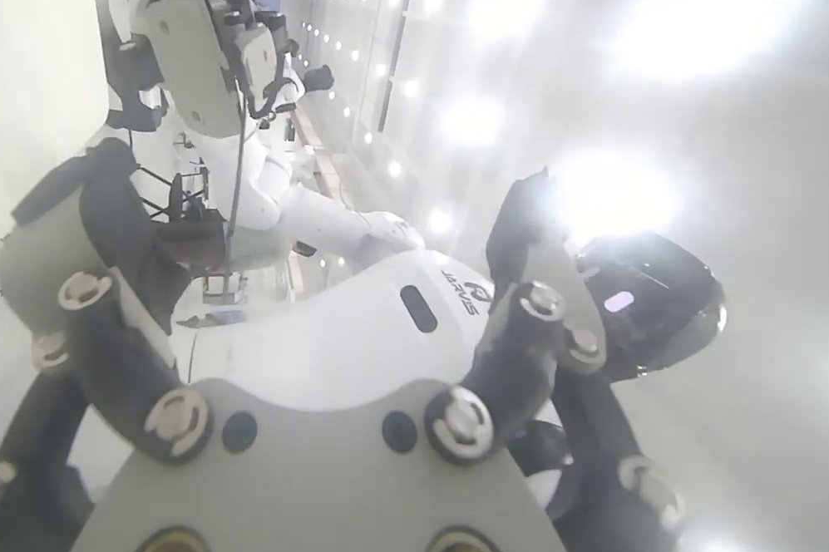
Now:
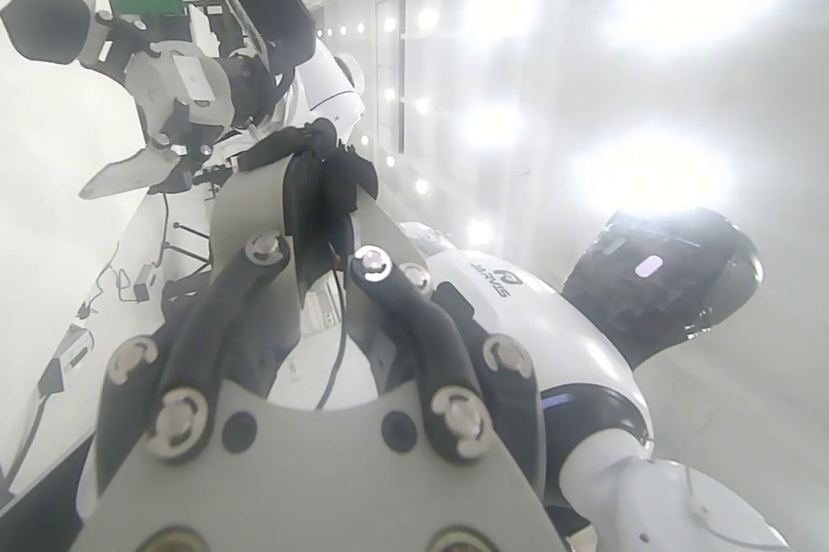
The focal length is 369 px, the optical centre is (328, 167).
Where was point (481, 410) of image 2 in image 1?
on the gripper
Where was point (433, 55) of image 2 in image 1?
[431, 39]
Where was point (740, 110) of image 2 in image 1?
[707, 150]
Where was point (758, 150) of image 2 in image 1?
[714, 192]
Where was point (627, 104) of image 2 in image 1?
[606, 125]
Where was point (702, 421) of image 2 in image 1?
hidden
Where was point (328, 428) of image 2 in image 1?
on the gripper
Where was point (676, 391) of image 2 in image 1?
hidden
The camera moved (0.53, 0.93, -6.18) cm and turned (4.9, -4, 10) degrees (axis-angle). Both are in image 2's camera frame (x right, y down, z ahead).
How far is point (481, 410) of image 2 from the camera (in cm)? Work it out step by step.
Same point in image 1: it moves with the camera, so can't triangulate
Estimated depth ≈ 6.6 cm
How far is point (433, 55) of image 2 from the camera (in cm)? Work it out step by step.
Same point in image 1: (431, 39)
Lens distortion: small
With the camera's turn undone = (431, 39) rotated by (-4.9, 4, -10) degrees = (435, 53)
Shift in x = 435 - 433 = 2 px, too small to triangulate
Estimated depth ≈ 522.7 cm
